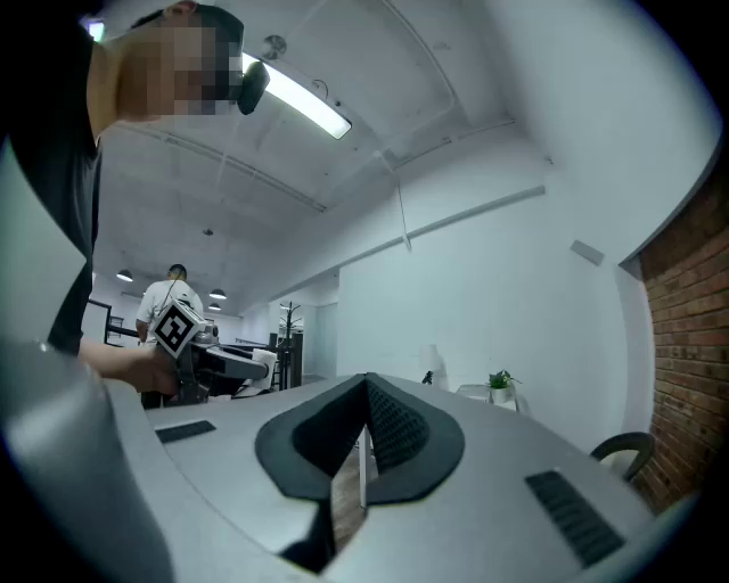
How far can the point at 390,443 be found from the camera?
0.07 m

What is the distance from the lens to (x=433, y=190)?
1446 millimetres

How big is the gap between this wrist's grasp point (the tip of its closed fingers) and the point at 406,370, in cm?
142.8

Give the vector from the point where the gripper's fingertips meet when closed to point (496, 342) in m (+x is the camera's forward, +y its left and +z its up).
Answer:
(0.847, -0.856, -0.290)

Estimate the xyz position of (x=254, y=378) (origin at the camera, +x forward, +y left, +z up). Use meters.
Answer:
(0.214, 0.168, -0.133)

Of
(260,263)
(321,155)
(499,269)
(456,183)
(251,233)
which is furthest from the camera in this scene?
(260,263)

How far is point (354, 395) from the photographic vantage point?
9.2 cm

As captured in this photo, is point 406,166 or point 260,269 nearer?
point 406,166

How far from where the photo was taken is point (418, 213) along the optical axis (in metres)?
1.52

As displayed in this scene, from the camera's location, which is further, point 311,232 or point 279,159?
point 311,232

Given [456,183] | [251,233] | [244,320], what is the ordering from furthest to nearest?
1. [244,320]
2. [251,233]
3. [456,183]

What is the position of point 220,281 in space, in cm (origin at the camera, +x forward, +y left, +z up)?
(550.1, 568.8, 32.2)

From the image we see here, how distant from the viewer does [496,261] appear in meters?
1.05

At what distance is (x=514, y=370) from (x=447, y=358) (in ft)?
1.54

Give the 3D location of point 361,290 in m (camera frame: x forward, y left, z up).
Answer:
(1.895, 0.059, -0.009)

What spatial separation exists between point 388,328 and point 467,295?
28.99 inches

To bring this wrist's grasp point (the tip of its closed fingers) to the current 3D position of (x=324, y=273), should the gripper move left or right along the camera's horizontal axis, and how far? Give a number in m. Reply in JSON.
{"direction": "left", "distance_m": 0.624}

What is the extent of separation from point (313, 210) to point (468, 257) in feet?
9.18

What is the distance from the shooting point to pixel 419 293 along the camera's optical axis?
142.1 cm

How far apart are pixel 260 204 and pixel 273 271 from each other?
1.75 metres

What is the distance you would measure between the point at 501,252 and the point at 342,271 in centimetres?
174.3

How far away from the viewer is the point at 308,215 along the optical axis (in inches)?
124.71

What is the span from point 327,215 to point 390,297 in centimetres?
191.8

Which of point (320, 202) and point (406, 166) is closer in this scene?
point (406, 166)

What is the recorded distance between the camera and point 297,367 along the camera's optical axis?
8.717 ft

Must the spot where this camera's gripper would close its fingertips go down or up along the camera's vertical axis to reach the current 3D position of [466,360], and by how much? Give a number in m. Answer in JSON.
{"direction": "down", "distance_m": 0.438}

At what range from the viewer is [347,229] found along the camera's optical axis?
7.260 feet
